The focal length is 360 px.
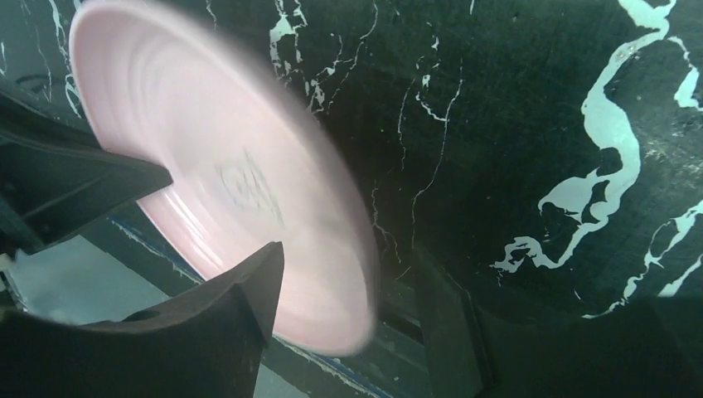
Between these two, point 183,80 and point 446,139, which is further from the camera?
point 183,80

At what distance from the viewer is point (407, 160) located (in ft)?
0.52

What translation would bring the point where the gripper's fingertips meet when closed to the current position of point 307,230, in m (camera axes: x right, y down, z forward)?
(-0.022, -0.004, 0.039)

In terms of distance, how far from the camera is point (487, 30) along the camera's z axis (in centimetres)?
12.3

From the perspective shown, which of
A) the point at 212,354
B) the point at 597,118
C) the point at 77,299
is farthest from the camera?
the point at 77,299

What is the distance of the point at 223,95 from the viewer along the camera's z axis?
0.568ft

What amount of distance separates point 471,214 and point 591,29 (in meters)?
0.08

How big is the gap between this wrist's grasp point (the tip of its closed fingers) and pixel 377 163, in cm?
4.4

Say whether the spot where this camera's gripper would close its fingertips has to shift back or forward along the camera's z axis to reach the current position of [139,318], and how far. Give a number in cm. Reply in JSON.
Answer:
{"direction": "back", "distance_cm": 7.7}

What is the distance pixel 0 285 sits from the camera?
75.3cm

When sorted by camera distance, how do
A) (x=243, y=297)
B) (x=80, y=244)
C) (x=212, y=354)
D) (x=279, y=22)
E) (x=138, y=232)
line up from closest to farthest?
(x=212, y=354) → (x=243, y=297) → (x=279, y=22) → (x=138, y=232) → (x=80, y=244)

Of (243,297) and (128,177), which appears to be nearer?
(243,297)

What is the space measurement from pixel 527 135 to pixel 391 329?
0.444ft

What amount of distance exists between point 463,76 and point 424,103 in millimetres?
18

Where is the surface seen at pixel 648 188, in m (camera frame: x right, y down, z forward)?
(0.099, -0.005, 0.118)

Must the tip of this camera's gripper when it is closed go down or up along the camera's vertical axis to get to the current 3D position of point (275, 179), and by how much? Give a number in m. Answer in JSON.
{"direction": "up", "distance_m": 0.031}

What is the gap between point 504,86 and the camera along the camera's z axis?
12.8 cm

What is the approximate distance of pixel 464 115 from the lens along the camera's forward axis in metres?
0.14

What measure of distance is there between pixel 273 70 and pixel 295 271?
110 mm

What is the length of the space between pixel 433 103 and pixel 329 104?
5.0 centimetres

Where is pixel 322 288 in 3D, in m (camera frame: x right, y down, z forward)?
(-0.016, 0.048, 0.199)

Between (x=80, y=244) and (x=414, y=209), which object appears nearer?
(x=414, y=209)

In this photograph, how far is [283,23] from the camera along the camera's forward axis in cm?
16.3

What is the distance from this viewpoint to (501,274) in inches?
6.27

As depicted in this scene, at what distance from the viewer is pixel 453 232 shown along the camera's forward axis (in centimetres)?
16.2

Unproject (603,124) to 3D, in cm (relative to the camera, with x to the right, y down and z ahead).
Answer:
(8.3, -2.6, 11.7)

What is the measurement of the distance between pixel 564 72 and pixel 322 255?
133 millimetres
